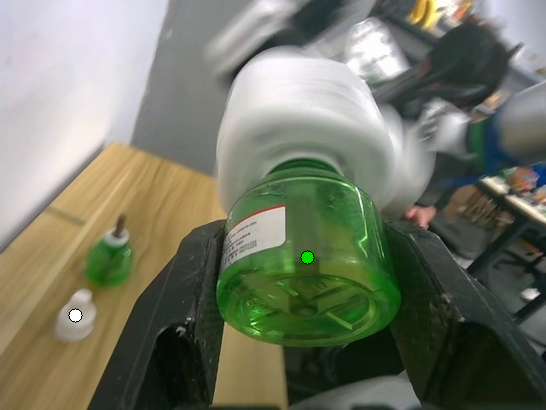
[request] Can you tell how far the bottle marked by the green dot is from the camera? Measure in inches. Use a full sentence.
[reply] Along the camera's viewing axis, the bottle marked by the green dot is 2.5 inches out.
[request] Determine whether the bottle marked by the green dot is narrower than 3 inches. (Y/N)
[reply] Y
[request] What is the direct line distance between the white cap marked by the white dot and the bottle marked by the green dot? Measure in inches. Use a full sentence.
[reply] The actual distance between the white cap marked by the white dot and the bottle marked by the green dot is close to 10.5 inches.
